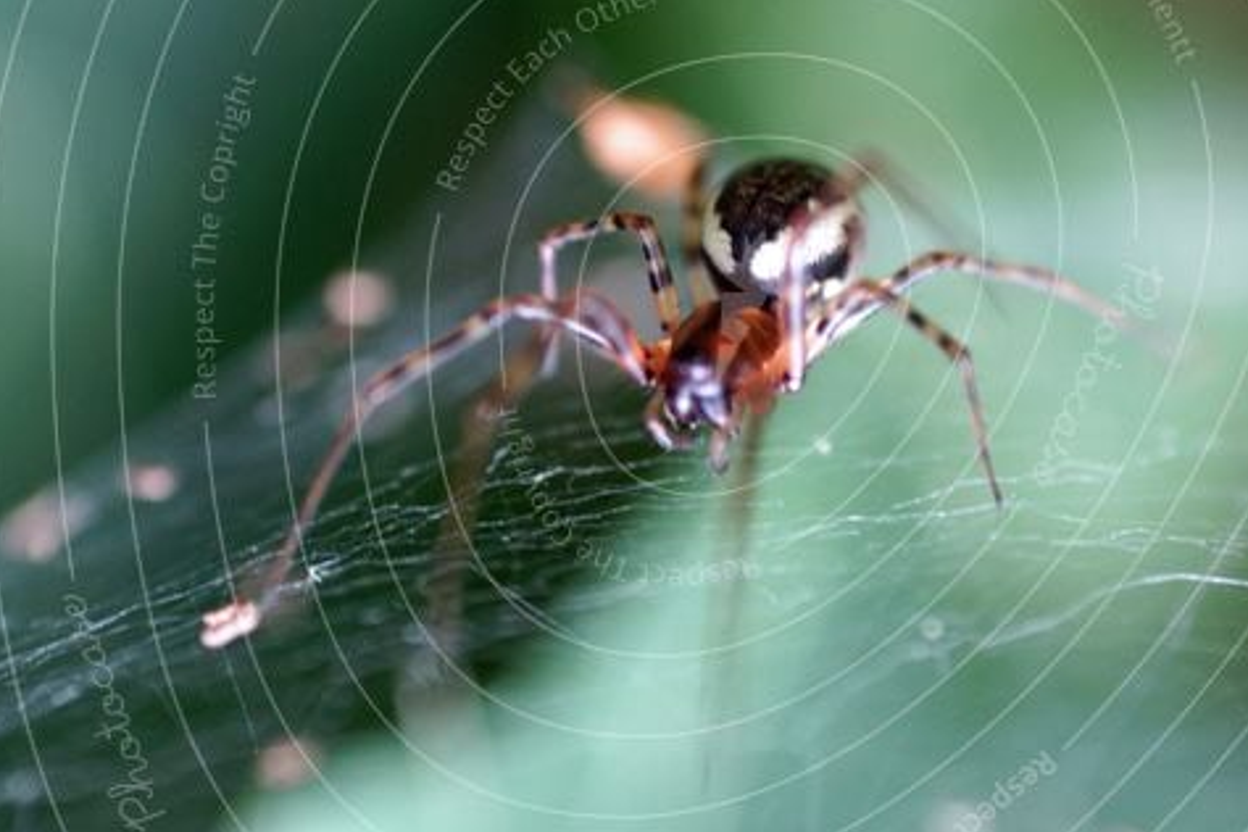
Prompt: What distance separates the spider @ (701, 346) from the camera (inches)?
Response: It's roughly 1.3 inches from the lens.

